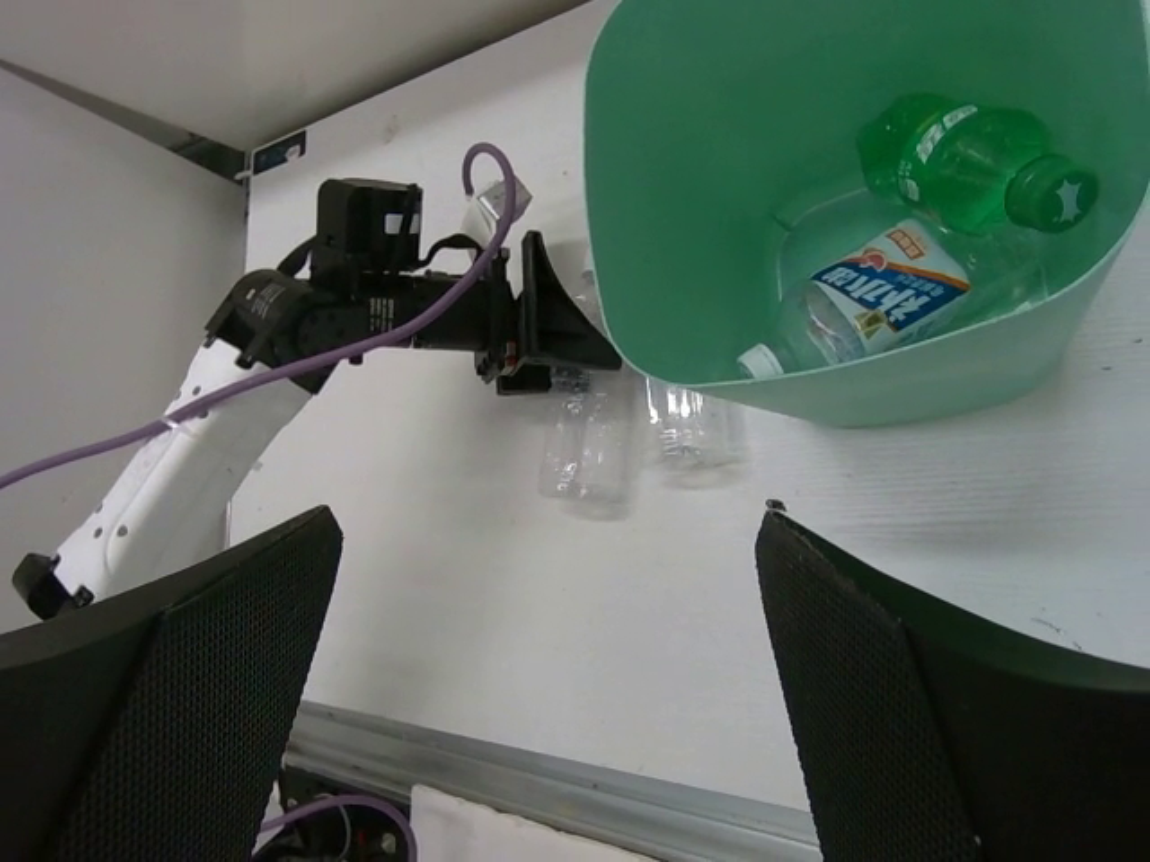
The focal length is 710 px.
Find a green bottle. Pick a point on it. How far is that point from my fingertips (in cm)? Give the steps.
Where the fingertips would meet: pixel (545, 520), depth ≈ 14.9 cm
Green bottle: pixel (980, 169), depth ≈ 34.6 cm
Forward = object depth - fingertip depth = 34.6 - 14.9 = 19.7 cm
Right of the fingertips ≈ 20.7 cm
Down from the fingertips ≈ -15.2 cm
Straight-line distance = √(forward² + right² + down²) = √(19.7² + 20.7² + (-15.2)²) = 32.4 cm
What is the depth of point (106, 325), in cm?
85.0
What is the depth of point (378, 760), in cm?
72.2
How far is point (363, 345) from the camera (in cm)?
46.7
